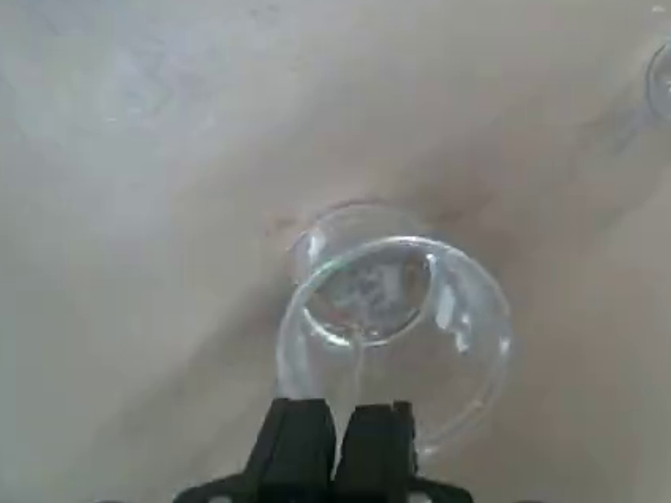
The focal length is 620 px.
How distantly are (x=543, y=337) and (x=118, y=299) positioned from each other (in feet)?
0.690

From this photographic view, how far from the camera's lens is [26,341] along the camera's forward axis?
0.292 m

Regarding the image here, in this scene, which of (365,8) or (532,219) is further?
(532,219)

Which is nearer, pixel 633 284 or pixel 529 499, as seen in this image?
pixel 633 284

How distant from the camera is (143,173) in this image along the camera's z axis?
279 mm

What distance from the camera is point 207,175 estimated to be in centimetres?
28.1

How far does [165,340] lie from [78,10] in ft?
0.493

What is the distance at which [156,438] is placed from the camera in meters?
0.308

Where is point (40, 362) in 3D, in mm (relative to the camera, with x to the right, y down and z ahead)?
(-137, 51, 295)

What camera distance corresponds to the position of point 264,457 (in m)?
0.118

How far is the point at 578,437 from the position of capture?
328mm

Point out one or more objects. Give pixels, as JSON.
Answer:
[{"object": "beaker", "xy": [398, 330]}]

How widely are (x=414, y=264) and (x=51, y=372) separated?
0.178 metres

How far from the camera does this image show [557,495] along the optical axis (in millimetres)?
336

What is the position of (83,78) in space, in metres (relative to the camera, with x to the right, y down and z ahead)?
(-0.108, -0.074, 0.268)

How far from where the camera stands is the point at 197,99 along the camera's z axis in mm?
274

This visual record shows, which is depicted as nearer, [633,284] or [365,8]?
[365,8]

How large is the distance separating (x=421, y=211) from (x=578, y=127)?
8.7 cm
